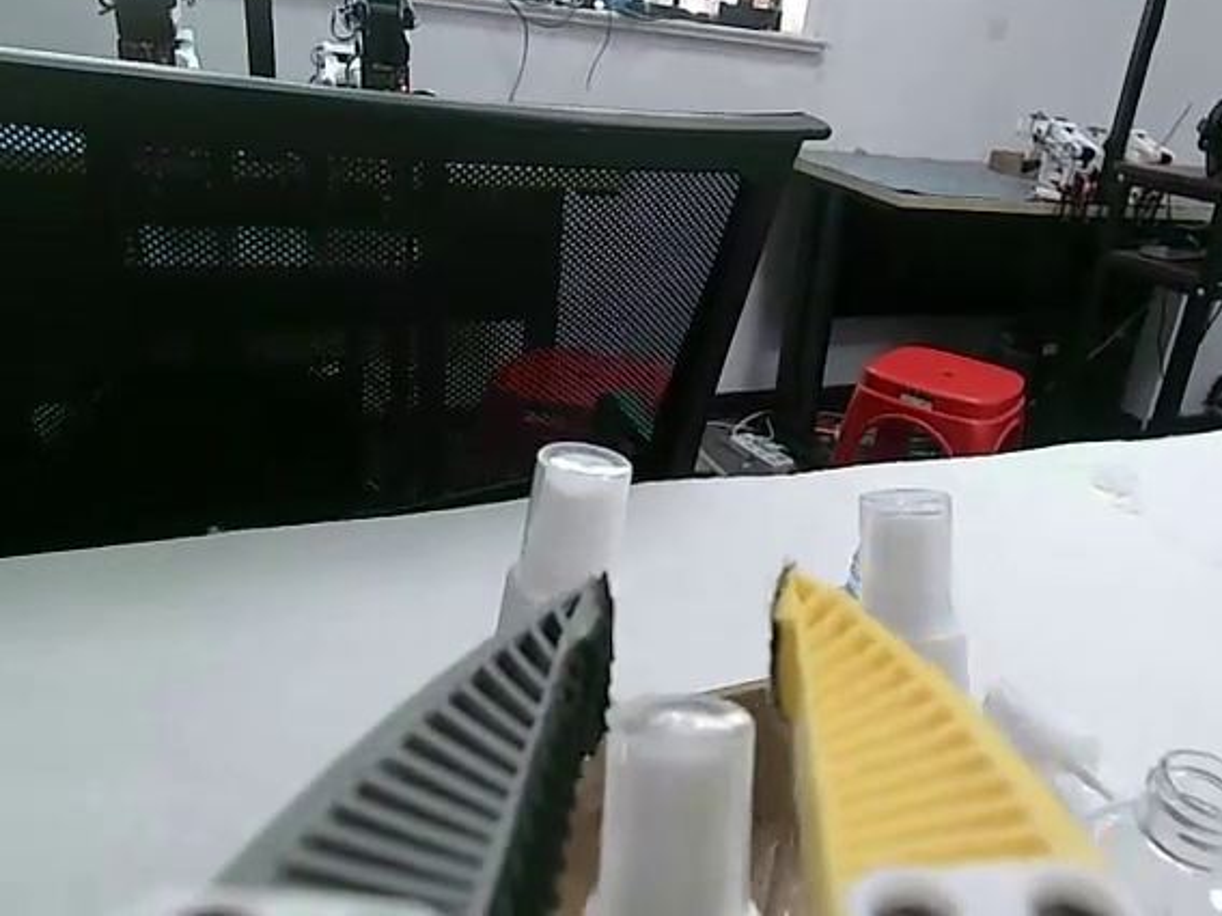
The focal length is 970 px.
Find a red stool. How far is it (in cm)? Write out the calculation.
Position in the image: (960, 399)
Edges: (851, 406), (1023, 395)
Size in pixels = √((1023 - 851)² + (406 - 395)²) = 172 px
Real size ≈ 33.5 cm
Depth = focal length × real size / size in pixels = 970 × 33.5 / 172 = 188.9 cm
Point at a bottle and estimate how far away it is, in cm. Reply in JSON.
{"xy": [1179, 845], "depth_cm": 28.7}
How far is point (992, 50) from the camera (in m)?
2.448
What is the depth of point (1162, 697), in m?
0.405
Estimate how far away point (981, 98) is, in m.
2.494
